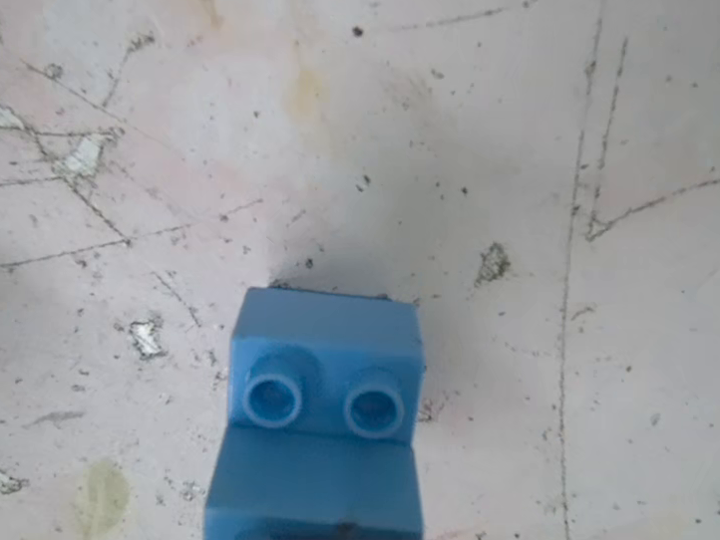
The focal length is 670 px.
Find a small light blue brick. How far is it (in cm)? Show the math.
Pixel: (326, 354)
Edges: (232, 355), (422, 374)
Size in pixels = sqrt((422 - 232)^2 + (374 - 355)^2) = 191 px
Real size: about 3.1 cm
Depth = focal length * real size / size in pixels = 670 * 3.1 / 191 = 10.9 cm
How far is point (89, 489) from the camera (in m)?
0.19
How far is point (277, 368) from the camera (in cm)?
10.6
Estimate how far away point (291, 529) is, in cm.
9.6
